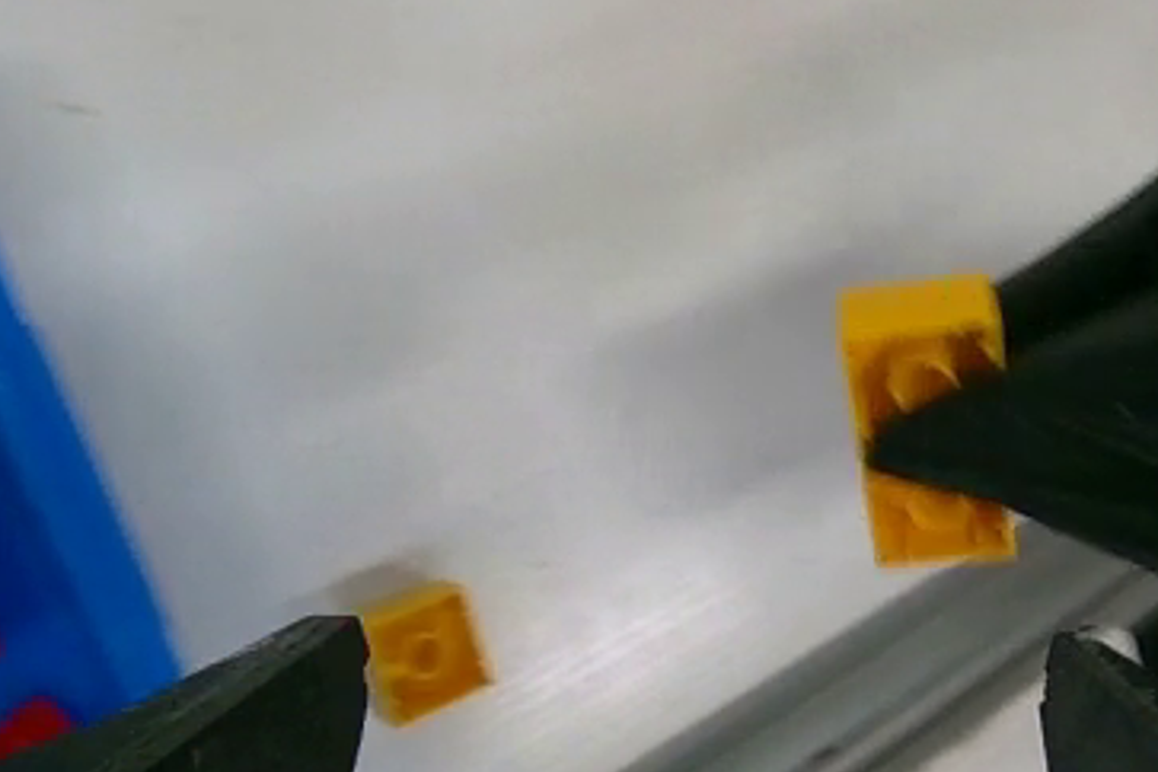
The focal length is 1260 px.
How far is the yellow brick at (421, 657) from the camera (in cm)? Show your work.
Physical size ≈ 3.3 cm
Edges: (402, 597), (437, 706)
Apparent size = √((437 - 402)² + (706 - 597)²) = 114 px
Depth = focal length × physical size / apparent size = 1260 × 3.3 / 114 = 36.5 cm
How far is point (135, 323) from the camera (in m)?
0.324
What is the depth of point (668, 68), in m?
0.410
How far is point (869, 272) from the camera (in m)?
0.466
